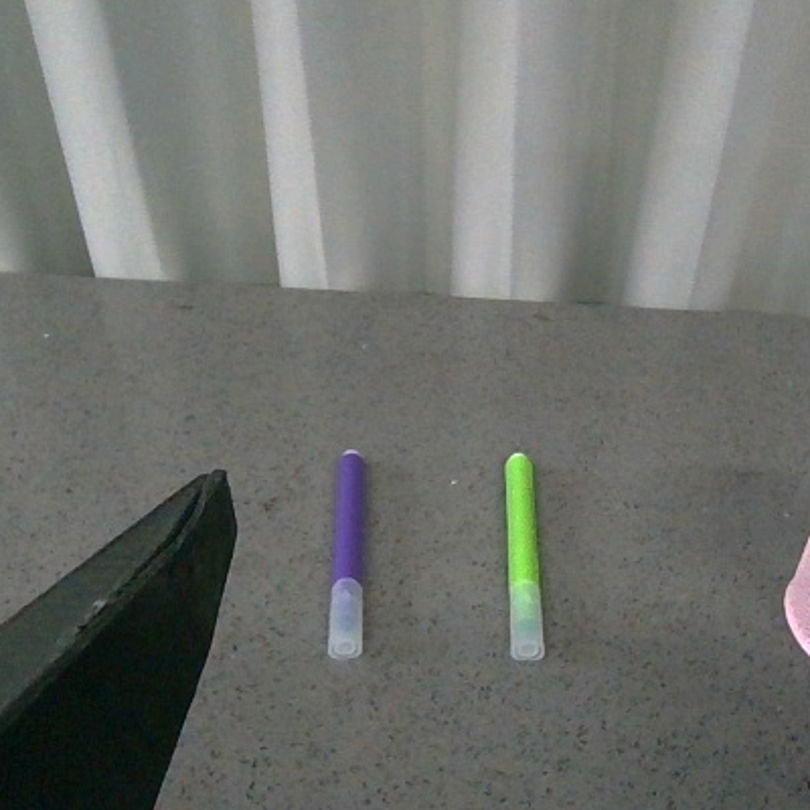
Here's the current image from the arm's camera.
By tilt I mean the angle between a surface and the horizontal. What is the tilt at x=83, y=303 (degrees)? Roughly 0°
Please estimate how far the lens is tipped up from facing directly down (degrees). Roughly 54°
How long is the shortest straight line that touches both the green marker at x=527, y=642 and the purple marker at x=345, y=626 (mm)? Roughly 70 mm
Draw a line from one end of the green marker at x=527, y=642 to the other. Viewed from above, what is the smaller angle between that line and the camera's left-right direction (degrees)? Roughly 86°
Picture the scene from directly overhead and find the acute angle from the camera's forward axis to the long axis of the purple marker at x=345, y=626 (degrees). Roughly 2°
